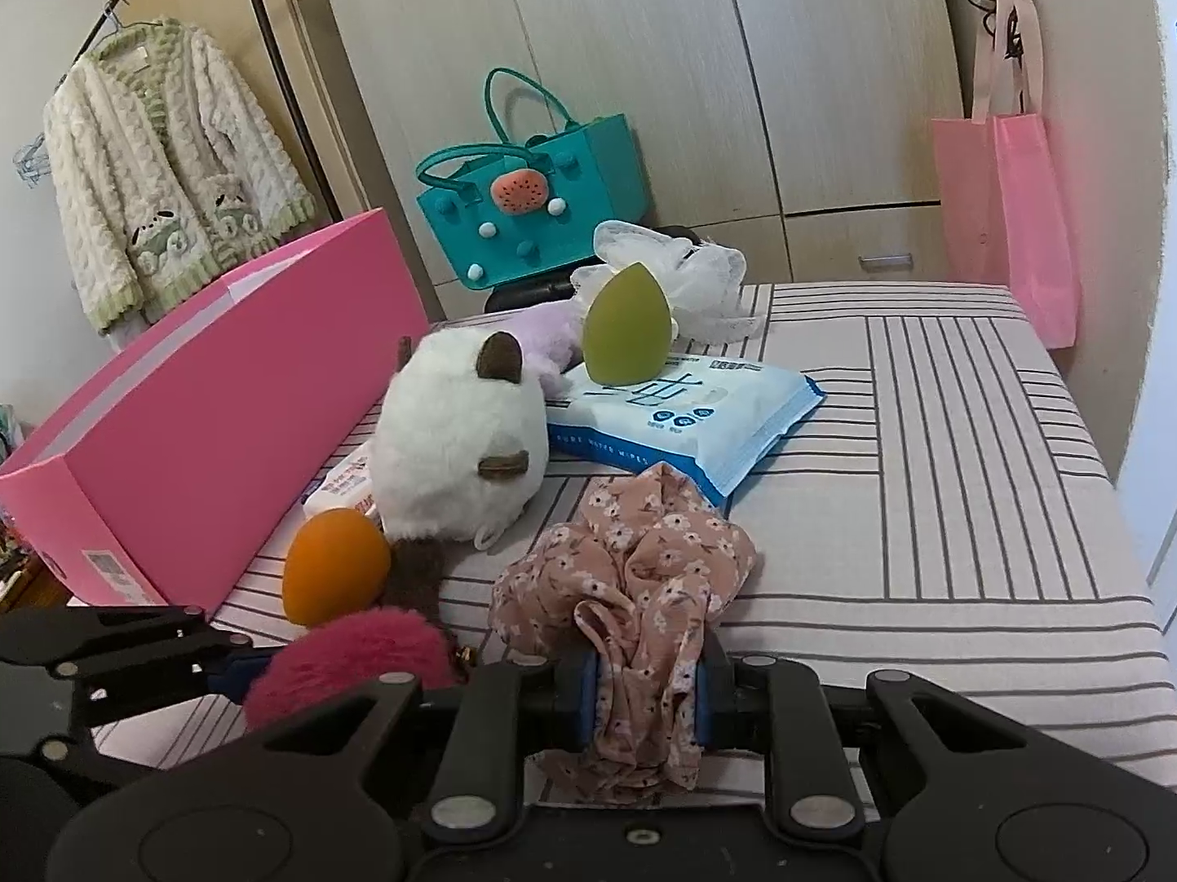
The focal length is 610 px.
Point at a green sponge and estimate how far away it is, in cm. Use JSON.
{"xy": [627, 326], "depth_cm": 25.8}
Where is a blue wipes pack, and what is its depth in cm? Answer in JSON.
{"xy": [709, 418], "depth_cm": 22.4}
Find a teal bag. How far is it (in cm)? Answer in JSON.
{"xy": [518, 212], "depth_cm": 81.1}
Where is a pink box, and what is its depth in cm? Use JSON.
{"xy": [165, 474], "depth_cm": 21.6}
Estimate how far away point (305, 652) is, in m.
0.153
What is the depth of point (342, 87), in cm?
98.0
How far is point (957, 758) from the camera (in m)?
0.061
